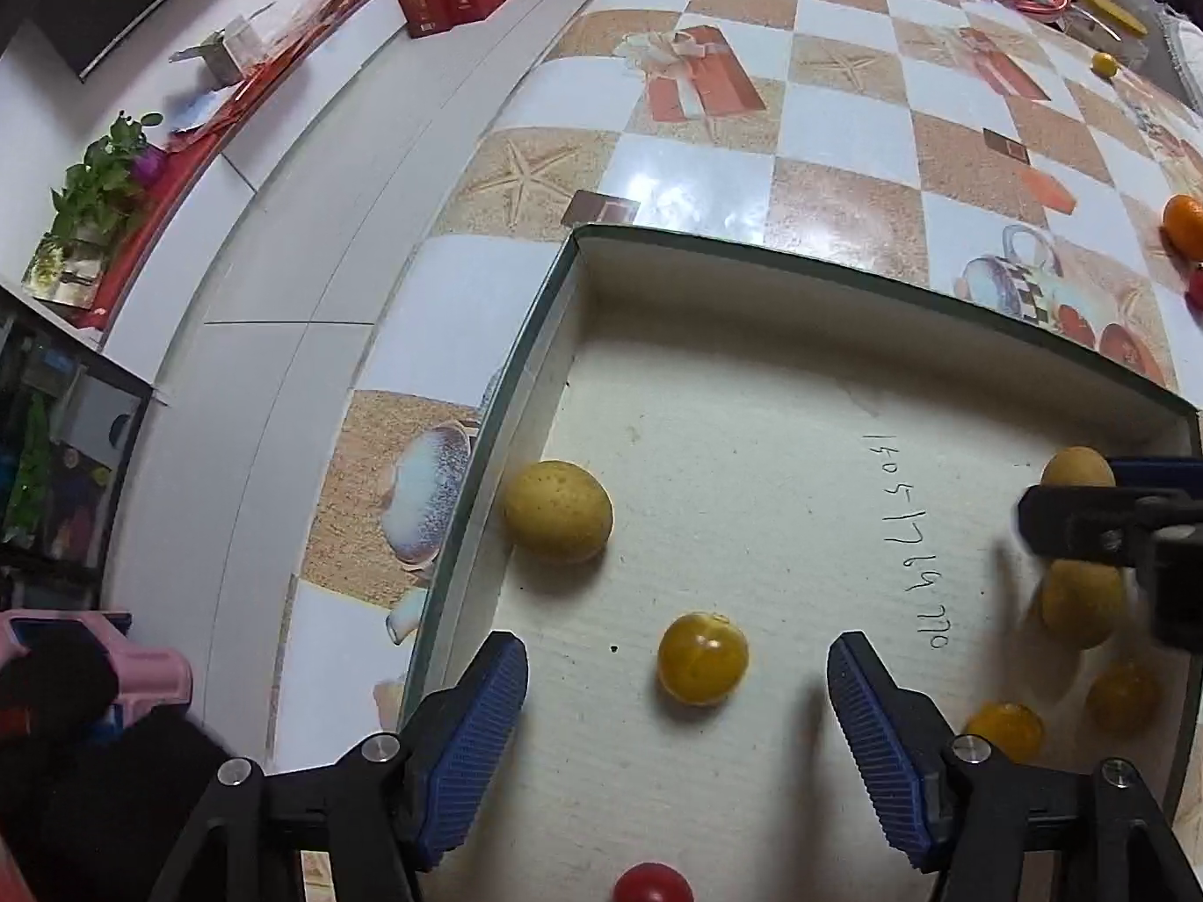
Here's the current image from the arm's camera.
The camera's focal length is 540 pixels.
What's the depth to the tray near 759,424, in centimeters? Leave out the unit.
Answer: 15.1
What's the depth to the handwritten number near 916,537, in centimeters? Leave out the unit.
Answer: 14.0
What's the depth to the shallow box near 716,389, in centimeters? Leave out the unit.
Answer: 15.4
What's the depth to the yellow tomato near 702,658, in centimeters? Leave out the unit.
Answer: 12.0
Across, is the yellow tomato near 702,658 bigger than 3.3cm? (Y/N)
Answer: N
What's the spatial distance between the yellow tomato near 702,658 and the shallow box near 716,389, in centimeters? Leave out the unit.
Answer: 7.6
